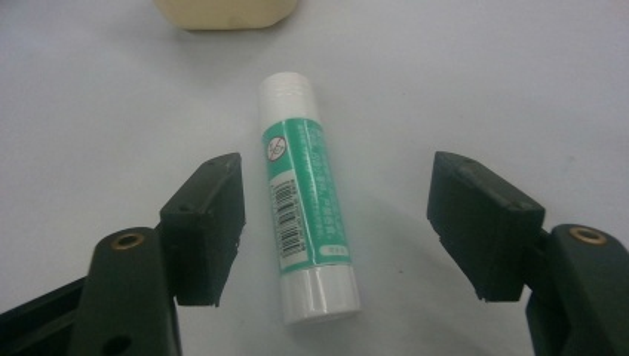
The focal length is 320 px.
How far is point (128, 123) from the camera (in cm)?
16.6
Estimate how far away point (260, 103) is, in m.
0.13
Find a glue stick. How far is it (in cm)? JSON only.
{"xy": [318, 281], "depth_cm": 9.6}
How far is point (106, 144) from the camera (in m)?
0.16
